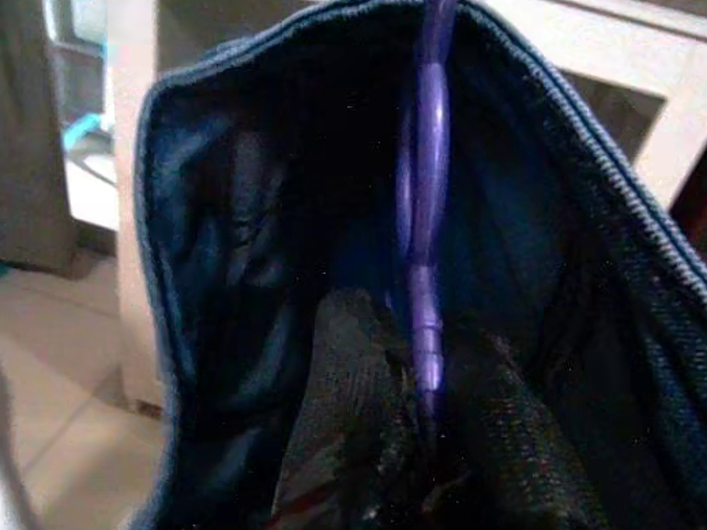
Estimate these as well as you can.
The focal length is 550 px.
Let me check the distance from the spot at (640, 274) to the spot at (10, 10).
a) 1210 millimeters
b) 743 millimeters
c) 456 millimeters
a
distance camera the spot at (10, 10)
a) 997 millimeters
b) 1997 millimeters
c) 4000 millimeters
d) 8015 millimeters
a
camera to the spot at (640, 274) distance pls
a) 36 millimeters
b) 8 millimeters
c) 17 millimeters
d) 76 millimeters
d
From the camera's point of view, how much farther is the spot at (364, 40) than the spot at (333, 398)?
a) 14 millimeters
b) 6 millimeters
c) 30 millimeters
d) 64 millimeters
c
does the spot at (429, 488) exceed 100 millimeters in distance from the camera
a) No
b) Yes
a
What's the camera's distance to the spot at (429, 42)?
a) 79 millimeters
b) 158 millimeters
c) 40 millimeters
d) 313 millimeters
a
